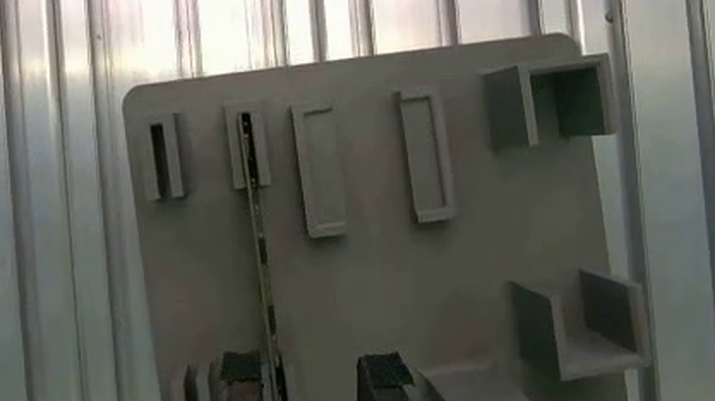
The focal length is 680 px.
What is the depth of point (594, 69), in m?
0.272
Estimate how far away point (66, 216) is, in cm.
30.4
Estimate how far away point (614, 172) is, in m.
0.313
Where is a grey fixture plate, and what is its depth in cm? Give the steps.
Position in the image: (405, 223)
Opposite edges: (152, 316), (606, 256)
Apparent size = sqrt((606 - 152)^2 + (316 - 256)^2) = 458 px
True size: about 20.4 cm
Distance from the camera = focal length * true size / apparent size = 680 * 20.4 / 458 = 30.3 cm
